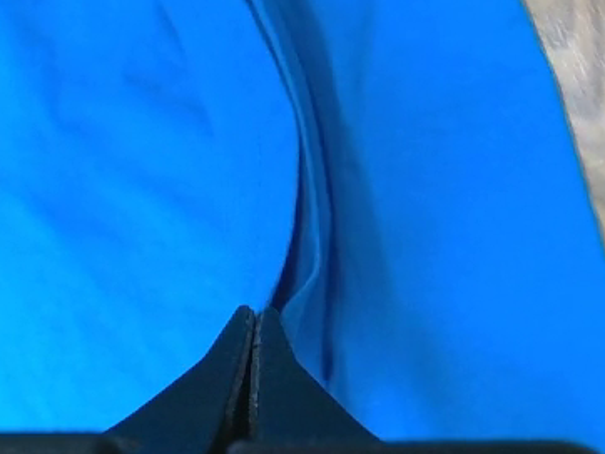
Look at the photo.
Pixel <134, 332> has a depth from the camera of 24.9 cm.
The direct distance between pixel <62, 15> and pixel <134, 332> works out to 13.1 cm.
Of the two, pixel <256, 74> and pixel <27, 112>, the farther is pixel <27, 112>.
